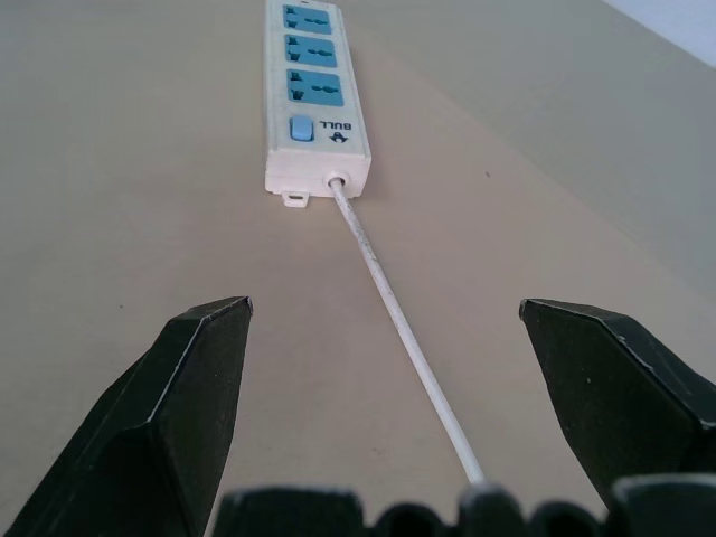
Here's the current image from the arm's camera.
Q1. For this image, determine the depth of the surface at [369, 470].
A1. Approximately 183 mm.

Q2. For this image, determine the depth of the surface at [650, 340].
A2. Approximately 70 mm.

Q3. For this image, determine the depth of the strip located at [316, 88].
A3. Approximately 269 mm.

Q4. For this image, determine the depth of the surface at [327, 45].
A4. Approximately 295 mm.

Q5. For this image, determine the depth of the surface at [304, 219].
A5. Approximately 258 mm.

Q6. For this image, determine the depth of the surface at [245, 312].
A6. Approximately 100 mm.

